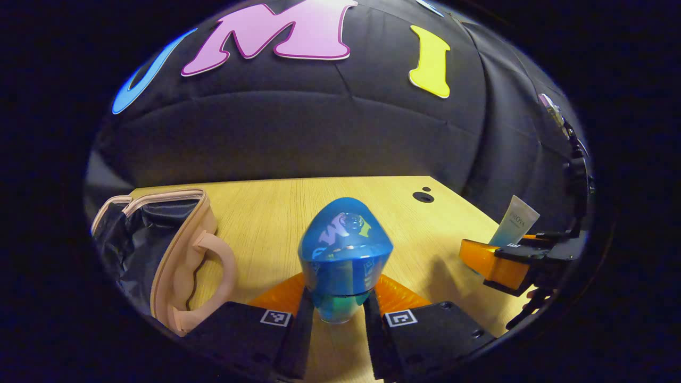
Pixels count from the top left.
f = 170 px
**Distance, the glossy blue bottle at (344, 256) to the spot at (238, 249)?**
215 mm.

**Distance, the spot at (299, 309) to the spot at (291, 193)?**
315 mm.

**Distance, the spot at (263, 81) to the spot at (265, 164)?**
223 mm.

**Distance, the spot at (476, 210) to the spot at (309, 145)?**
465 mm.

**Which of the spot at (299, 309) or the spot at (476, 210) is the shorter distance from the camera?**
The spot at (299, 309).

**Could you estimate how far the glossy blue bottle at (344, 256) is from the camera?**
66 mm.

**Which is nearest the camera out of the spot at (309, 145) and the spot at (238, 249)?**
The spot at (238, 249).

**Please tell me the depth of the spot at (291, 193) as seen from the camera.**
366 mm.

